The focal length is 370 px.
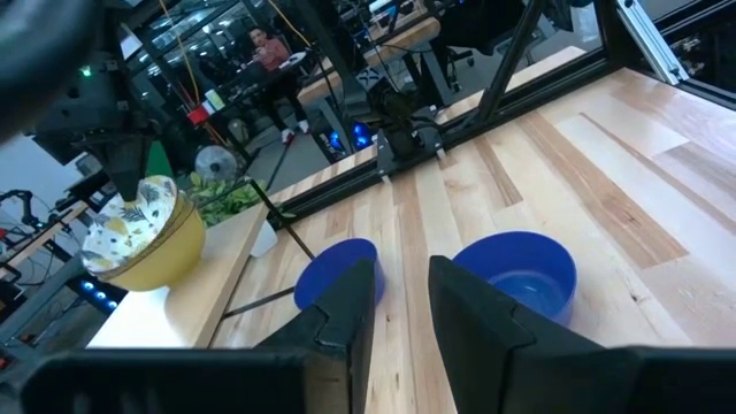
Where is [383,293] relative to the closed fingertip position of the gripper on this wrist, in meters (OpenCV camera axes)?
(0.005, 0.081, 0.342)

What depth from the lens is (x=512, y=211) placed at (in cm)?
45.0

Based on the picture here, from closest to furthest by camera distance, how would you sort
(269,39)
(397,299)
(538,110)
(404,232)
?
1. (397,299)
2. (404,232)
3. (538,110)
4. (269,39)

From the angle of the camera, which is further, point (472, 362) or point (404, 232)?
point (404, 232)

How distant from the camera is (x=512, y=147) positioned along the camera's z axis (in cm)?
55.5

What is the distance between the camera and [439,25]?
1.751m

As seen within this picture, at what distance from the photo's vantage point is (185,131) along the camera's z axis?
3.933 m

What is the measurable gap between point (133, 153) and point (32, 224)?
12.180ft

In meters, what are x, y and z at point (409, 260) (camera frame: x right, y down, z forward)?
(0.050, 0.063, 0.475)

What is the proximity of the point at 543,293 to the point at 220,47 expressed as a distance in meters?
3.710

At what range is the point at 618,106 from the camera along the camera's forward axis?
507 mm

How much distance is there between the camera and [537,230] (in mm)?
405

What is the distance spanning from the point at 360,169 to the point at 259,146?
399.2 centimetres

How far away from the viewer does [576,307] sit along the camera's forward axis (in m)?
0.316

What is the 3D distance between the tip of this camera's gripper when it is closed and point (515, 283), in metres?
0.290

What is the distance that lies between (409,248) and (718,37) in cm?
55.8

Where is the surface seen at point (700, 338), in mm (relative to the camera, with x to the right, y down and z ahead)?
(227, 88, 253)

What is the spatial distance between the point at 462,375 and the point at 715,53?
74.4 centimetres

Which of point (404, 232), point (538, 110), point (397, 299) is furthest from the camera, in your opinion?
point (538, 110)

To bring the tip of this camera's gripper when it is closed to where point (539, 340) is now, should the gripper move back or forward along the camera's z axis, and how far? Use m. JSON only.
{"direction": "back", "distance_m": 0.049}

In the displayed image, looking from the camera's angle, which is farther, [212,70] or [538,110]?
[212,70]

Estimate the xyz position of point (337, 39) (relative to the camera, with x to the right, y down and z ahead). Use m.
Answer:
(-0.051, -0.259, 0.561)

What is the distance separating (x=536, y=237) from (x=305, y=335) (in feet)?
1.045

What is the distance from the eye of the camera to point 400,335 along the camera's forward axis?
1.276 feet

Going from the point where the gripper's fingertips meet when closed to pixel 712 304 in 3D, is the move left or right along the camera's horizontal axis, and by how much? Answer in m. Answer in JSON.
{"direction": "right", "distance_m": 0.236}

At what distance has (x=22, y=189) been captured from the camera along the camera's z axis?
10.125 ft
